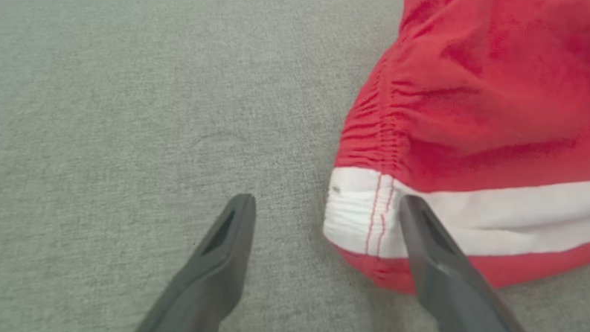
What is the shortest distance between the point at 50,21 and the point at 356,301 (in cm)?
26.6

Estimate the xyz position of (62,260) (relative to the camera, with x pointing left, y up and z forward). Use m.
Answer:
(0.083, -0.034, 0.129)

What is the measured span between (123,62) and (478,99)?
0.603ft

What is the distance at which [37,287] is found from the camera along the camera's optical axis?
0.12 metres

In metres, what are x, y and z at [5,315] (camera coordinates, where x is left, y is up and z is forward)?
(0.096, -0.049, 0.116)

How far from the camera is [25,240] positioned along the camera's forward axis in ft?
0.44

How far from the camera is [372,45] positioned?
0.22m

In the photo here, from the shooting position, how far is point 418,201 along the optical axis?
0.10 metres

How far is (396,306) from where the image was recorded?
118mm

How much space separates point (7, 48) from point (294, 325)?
240 mm

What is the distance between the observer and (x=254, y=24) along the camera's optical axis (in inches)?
9.39

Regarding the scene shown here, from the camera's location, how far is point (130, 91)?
0.19 metres

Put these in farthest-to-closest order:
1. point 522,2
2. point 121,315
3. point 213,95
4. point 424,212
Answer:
point 213,95
point 522,2
point 121,315
point 424,212

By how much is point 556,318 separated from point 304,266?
0.298ft

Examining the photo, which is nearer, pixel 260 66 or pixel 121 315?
pixel 121 315

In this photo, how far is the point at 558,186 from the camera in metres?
0.13

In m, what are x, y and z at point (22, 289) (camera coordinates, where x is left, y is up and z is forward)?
(0.093, -0.042, 0.122)

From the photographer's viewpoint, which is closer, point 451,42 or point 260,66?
point 451,42

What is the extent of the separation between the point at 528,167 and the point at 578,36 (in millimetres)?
56

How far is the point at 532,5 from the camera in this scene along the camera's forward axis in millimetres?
138

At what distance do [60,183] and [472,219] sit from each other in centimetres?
16.1

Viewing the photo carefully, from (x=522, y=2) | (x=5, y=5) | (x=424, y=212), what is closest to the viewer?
(x=424, y=212)

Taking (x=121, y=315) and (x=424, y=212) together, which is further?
(x=121, y=315)
